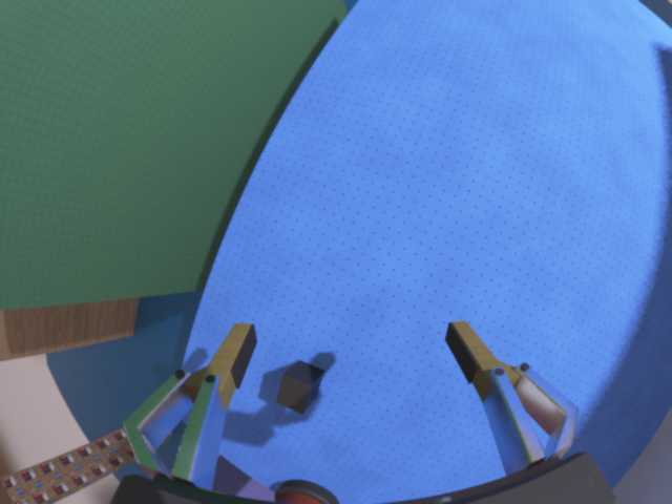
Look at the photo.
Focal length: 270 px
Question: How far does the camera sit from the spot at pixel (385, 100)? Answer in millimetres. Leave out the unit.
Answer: 254

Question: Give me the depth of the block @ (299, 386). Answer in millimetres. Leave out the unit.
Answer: 228

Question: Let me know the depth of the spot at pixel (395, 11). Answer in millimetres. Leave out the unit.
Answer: 252

